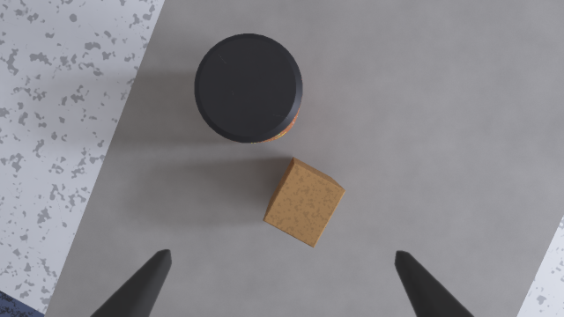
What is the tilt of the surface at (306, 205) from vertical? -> 90 degrees
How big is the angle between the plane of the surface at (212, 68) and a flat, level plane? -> 0 degrees
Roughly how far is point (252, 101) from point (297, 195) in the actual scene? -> 3 in
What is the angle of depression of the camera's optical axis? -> 87 degrees
